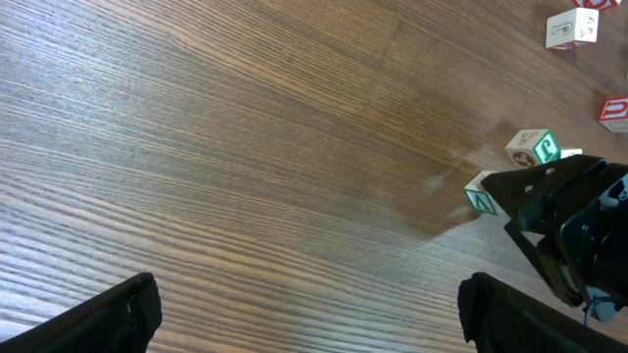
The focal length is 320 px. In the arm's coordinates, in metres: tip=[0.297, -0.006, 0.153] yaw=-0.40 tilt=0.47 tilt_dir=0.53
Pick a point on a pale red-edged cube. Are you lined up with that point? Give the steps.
Pale red-edged cube: at (613, 114)
Going straight down, the gripper lands at: (251, 201)
Gap right in the picture ~ 0.403 m
Gap up in the picture ~ 0.087 m
Picture right, in the arm's axes = (cos(yaw), sin(yaw)) = (cos(-0.40), sin(-0.40)) = (0.921, -0.389)
Picture up, in the arm's axes = (-sin(yaw), cos(yaw)) = (0.389, 0.921)
Move = gap right * picture right + gap up * picture up = 0.403 * (0.921, -0.389) + 0.087 * (0.389, 0.921) = (0.405, -0.077) m
New position = tip + move = (0.297, -0.006) + (0.405, -0.077) = (0.702, -0.083) m
Distance to move = sqrt(0.405**2 + (-0.077)**2) = 0.412 m
Lined up (within 0.02 m)? 0.412 >= 0.02, so no
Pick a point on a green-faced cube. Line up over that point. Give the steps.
Green-faced cube: at (485, 205)
Going straight down, the gripper lands at: (251, 201)
Gap right in the picture ~ 0.219 m
Gap up in the picture ~ -0.009 m
Picture right, in the arm's axes = (cos(yaw), sin(yaw)) = (cos(-0.40), sin(-0.40)) = (0.921, -0.389)
Picture up, in the arm's axes = (-sin(yaw), cos(yaw)) = (0.389, 0.921)
Move = gap right * picture right + gap up * picture up = 0.219 * (0.921, -0.389) + (-0.009) * (0.389, 0.921) = (0.198, -0.093) m
New position = tip + move = (0.297, -0.006) + (0.198, -0.093) = (0.495, -0.099) m
Distance to move = sqrt(0.198**2 + (-0.093)**2) = 0.219 m
Lined up already (within 0.02 m)? 0.219 >= 0.02, so no
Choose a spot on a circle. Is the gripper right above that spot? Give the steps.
Circle: at (522, 157)
Going straight down, the gripper lands at: (251, 201)
Gap right in the picture ~ 0.268 m
Gap up in the picture ~ 0.037 m
Picture right, in the arm's axes = (cos(yaw), sin(yaw)) = (cos(-0.40), sin(-0.40)) = (0.921, -0.389)
Picture up, in the arm's axes = (-sin(yaw), cos(yaw)) = (0.389, 0.921)
Move = gap right * picture right + gap up * picture up = 0.268 * (0.921, -0.389) + 0.037 * (0.389, 0.921) = (0.261, -0.070) m
New position = tip + move = (0.297, -0.006) + (0.261, -0.070) = (0.558, -0.076) m
Distance to move = sqrt(0.261**2 + (-0.070)**2) = 0.270 m
Lined up (within 0.02 m)? 0.270 >= 0.02, so no
